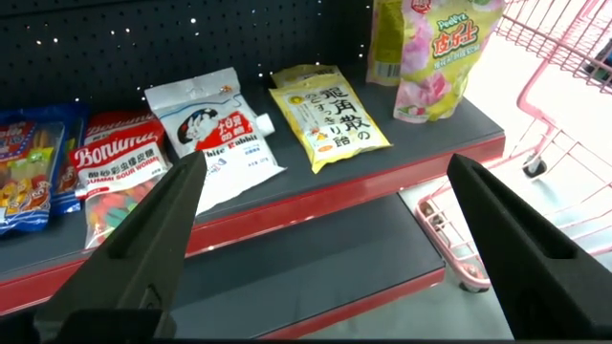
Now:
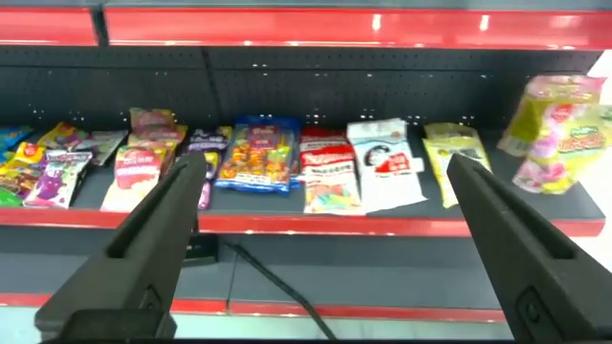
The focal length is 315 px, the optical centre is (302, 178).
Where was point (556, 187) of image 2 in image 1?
[442, 109]
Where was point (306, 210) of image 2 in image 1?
[89, 244]
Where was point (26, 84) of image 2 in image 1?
out of view
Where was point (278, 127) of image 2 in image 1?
[34, 122]
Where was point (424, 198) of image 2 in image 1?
[280, 168]
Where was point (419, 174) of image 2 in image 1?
[269, 137]
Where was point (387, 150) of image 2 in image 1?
[214, 114]
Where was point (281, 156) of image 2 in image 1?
[37, 166]
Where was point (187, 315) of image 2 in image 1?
out of view
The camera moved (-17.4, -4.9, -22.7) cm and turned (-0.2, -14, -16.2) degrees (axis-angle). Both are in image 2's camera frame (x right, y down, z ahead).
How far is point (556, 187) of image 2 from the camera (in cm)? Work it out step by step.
Same point in image 1: (442, 109)
Lens distortion: small
Corrected for the turn = (442, 109) rotated by (0.2, 14, 16.2) degrees = (564, 157)
Disparity in y = 157 - 187 = -30 px
Pixels from centre = 157 - 178 = -21 px
Depth = (focal length * move down - pixels from centre * move ahead) / disparity = (315 * (-4.9) - (-21) * (-22.7)) / (-30) = (-1543.5 - 476.7) / (-30) = -2020.2 / (-30) = 67.3 cm
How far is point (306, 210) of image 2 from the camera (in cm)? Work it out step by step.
Same point in image 1: (89, 244)
Lens distortion: small
Corrected for the turn = (89, 244) rotated by (0.2, 14, 16.2) degrees = (178, 190)
Disparity in x = 178 - 306 = -128 px
Pixels from centre = 178 - 302 = -124 px
Depth = (focal length * move right - pixels from centre * move ahead) / disparity = (315 * (-17.4) - (-124) * (-22.7)) / (-128) = (-5481 - 2814.8) / (-128) = -8295.8 / (-128) = 64.8 cm
